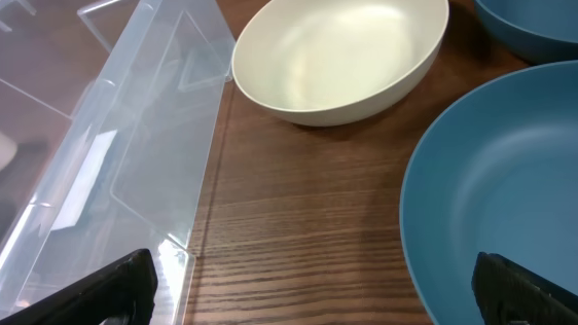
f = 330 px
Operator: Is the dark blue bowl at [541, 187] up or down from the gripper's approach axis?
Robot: down
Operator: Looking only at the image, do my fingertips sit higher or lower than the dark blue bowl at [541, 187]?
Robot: lower
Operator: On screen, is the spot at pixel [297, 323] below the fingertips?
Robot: yes
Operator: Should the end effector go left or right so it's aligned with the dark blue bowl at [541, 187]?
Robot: right
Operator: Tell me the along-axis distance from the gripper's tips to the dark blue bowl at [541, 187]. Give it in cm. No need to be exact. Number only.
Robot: 11
